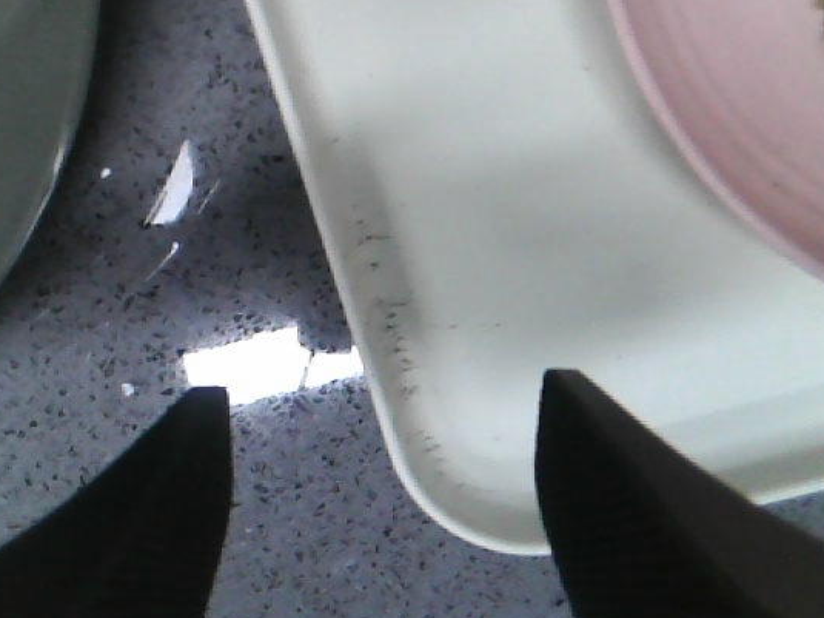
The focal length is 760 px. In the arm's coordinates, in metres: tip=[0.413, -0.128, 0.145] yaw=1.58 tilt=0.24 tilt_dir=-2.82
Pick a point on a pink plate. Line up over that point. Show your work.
Pink plate: pixel (775, 110)
Where the gripper would land: (395, 321)
Gap right in the image ≈ 0.085 m
Gap up in the image ≈ 0.051 m
Image right, in the arm's axes = (cos(yaw), sin(yaw)) = (cos(1.58), sin(1.58)) = (-0.009, 1.000)
Image up, in the arm's axes = (-sin(yaw), cos(yaw)) = (-1.000, -0.009)
Move = gap right × image right + gap up × image up = 0.085 × (-0.009, 1.000) + 0.051 × (-1.000, -0.009) = (-0.052, 0.085) m
New position = tip + move = (0.413, -0.128) + (-0.052, 0.085) = (0.361, -0.043) m
Distance to move = √((-0.052)² + 0.085²) = 0.100 m
Already lined up (within 0.02 m)? 0.100 ≥ 0.02, so no
